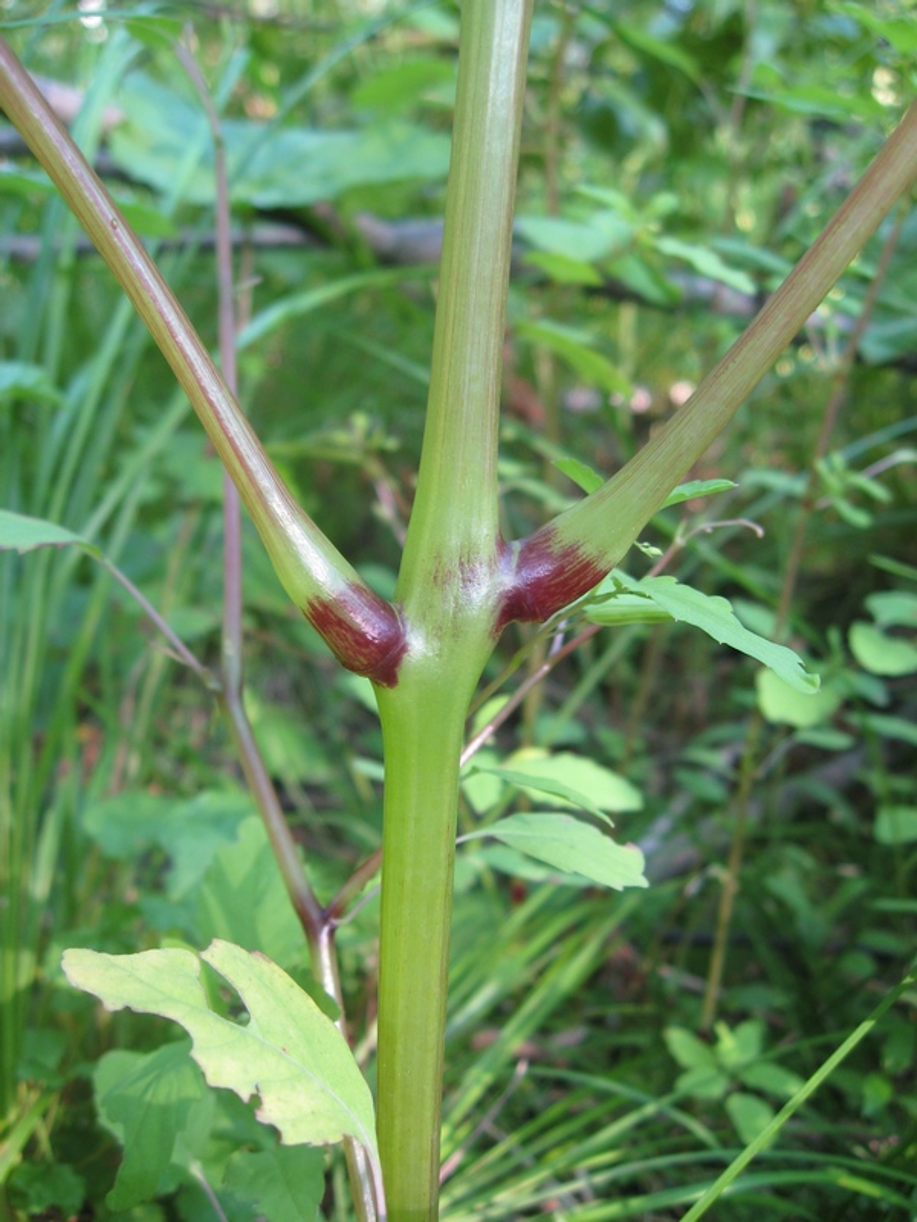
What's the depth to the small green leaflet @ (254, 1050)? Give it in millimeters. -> Approx. 211 mm.
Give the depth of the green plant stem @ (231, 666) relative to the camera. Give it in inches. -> Approx. 11.4 in.
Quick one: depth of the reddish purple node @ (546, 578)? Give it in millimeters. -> Approx. 231 mm.
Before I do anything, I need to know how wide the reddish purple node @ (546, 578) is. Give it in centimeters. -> Approx. 1.3 cm.
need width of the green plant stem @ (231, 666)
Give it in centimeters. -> Approx. 0.4 cm.
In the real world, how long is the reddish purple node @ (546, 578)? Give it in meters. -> Approx. 0.019 m.
